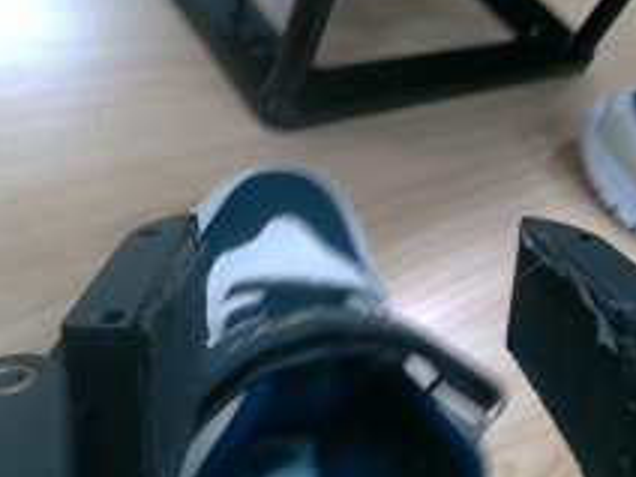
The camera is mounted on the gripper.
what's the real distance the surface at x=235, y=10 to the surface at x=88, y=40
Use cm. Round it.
8 cm.
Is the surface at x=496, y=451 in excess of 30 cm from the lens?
No.
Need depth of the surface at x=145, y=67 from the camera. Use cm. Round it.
32 cm.
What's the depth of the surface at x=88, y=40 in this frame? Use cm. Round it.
31 cm.
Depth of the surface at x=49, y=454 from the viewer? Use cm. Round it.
6 cm.
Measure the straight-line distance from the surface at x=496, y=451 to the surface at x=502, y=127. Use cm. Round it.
20 cm.
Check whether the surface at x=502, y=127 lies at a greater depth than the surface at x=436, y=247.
Yes.
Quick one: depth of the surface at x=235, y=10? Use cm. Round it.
35 cm.
